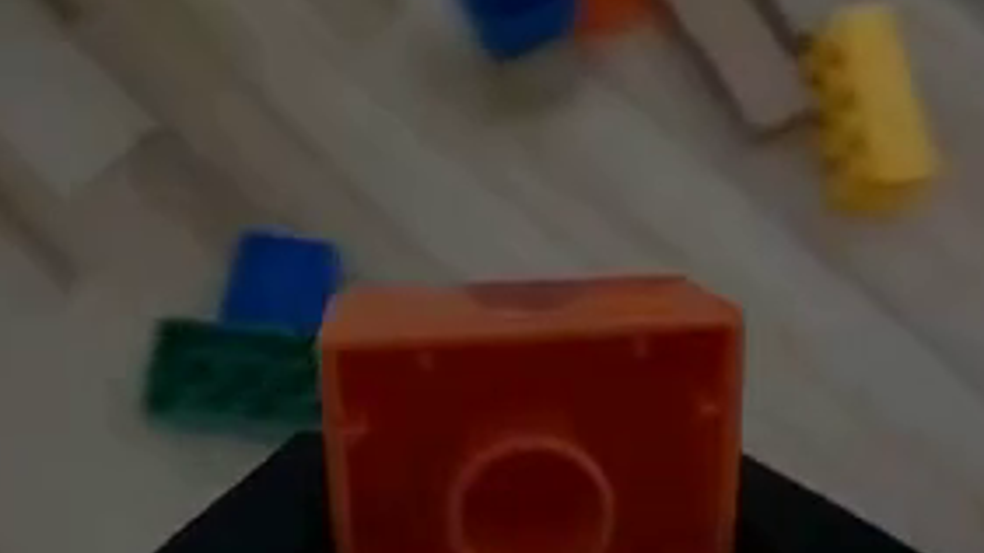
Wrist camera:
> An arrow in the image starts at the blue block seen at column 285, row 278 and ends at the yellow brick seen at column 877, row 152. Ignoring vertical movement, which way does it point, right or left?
right
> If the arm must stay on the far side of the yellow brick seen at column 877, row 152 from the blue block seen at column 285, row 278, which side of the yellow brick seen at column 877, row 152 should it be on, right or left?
right
